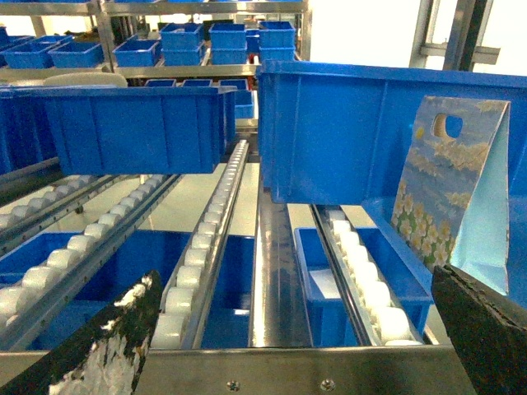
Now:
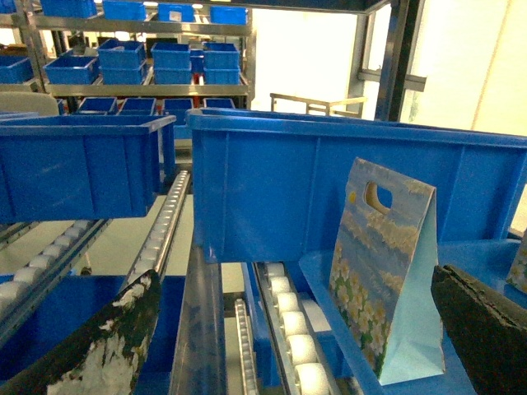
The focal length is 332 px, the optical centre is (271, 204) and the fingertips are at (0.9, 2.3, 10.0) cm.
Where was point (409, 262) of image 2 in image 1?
[478, 176]
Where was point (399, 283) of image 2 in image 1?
[466, 199]
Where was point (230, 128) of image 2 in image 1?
[303, 72]
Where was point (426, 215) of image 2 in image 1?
[499, 129]
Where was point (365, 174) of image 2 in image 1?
[434, 108]
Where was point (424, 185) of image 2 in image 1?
[498, 101]
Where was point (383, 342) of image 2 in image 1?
[446, 257]
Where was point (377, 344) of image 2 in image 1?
[440, 261]
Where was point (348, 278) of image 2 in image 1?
[412, 211]
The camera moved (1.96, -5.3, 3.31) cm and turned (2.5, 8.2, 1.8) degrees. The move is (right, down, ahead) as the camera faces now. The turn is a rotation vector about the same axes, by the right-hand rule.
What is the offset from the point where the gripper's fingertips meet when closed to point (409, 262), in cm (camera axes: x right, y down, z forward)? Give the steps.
Same point in image 1: (478, 176)
Lens distortion: small
Corrected for the turn = (478, 176) rotated by (-2.5, -8.2, -1.8) degrees = (416, 187)
Shift in y = 187 − 262 = -75 px
Pixels from centre = 187 − 204 = -17 px
Depth = (focal length × move down − pixels from centre × move ahead) ÷ shift = (332 × (-5.3) − (-17) × 3.31) ÷ (-75) = (-1759.6 − (-56.27)) ÷ (-75) = -1703.33 ÷ (-75) = 22.7 cm
Right of the camera = (x − centre x) × depth ÷ focal length = (409 − 271) × 22.7 ÷ 332 = 9.4 cm
Down from the camera = (y − centre y) × depth ÷ focal length = (262 − 204) × 22.7 ÷ 332 = 4.0 cm
From the fingertips = (right, down, depth) − fingertips = (9.4, 4.0, 22.7) − (0.9, 2.3, 10.0) = (8.5, 1.7, 12.7) cm
If I closed now, would that point be between the fingertips? no
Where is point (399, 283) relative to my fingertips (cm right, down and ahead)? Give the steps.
Same point in image 1: (466, 199)
Lens distortion: small
Corrected for the turn = (466, 199) rotated by (-2.5, -8.2, -1.8) degrees = (407, 208)
Shift in y = 208 − 283 = -75 px
Pixels from centre = 208 − 204 = 4 px
Depth = (focal length × move down − pixels from centre × move ahead) ÷ shift = (332 × (-5.3) − 4 × 3.31) ÷ (-75) = (-1759.6 − 13.24) ÷ (-75) = -1772.84 ÷ (-75) = 23.6 cm
Right of the camera = (x − centre x) × depth ÷ focal length = (399 − 271) × 23.6 ÷ 332 = 9.1 cm
Down from the camera = (y − centre y) × depth ÷ focal length = (283 − 204) × 23.6 ÷ 332 = 5.6 cm
From the fingertips = (right, down, depth) − fingertips = (9.1, 5.6, 23.6) − (0.9, 2.3, 10.0) = (8.2, 3.3, 13.6) cm
If I closed now, would that point be between the fingertips? no
